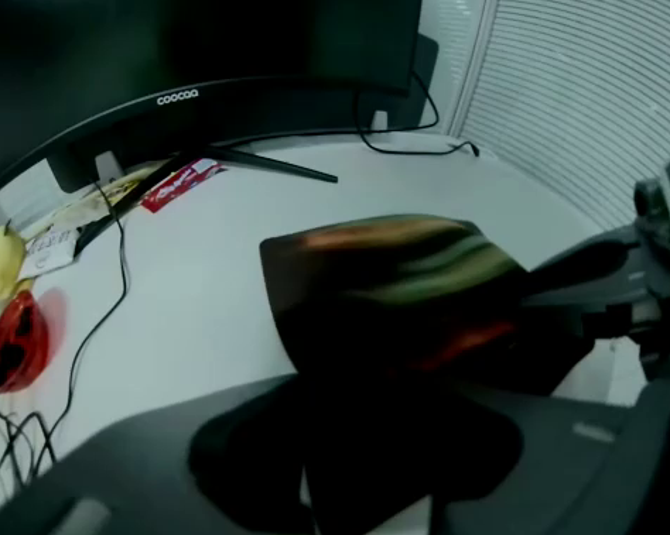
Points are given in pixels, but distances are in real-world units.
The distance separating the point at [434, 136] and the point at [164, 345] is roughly 0.746 meters.
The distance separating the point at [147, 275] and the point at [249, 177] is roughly 0.178 meters.
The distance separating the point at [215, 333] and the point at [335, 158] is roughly 0.306 meters.
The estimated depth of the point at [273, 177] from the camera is 0.266 meters.
